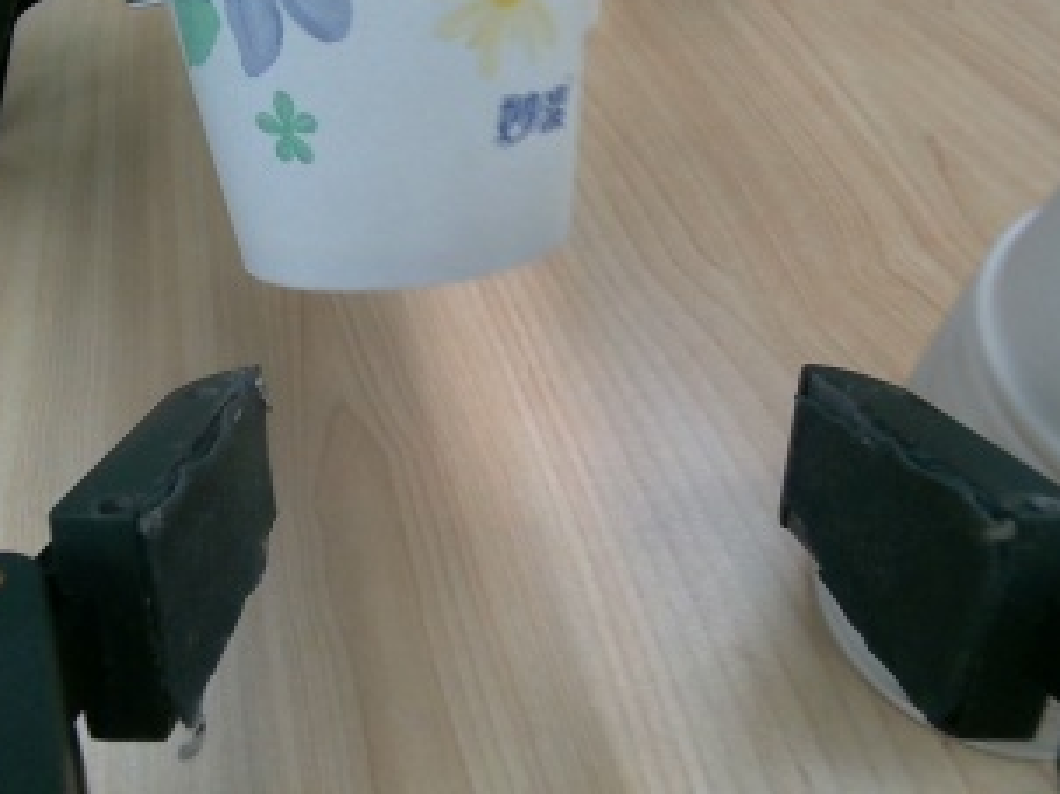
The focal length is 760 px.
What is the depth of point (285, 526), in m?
0.210
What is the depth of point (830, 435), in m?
0.086
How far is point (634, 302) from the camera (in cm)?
24.2
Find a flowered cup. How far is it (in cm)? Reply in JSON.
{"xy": [390, 68], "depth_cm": 8.7}
